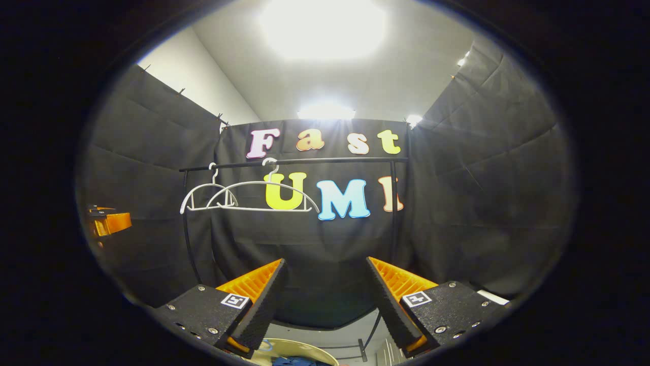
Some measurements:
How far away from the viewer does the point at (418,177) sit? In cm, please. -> 107.7
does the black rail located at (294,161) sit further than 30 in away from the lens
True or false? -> false
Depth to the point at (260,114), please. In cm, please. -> 260.0
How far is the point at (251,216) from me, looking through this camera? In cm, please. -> 102.4
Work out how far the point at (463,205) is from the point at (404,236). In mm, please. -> 541
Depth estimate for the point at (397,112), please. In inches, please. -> 97.7
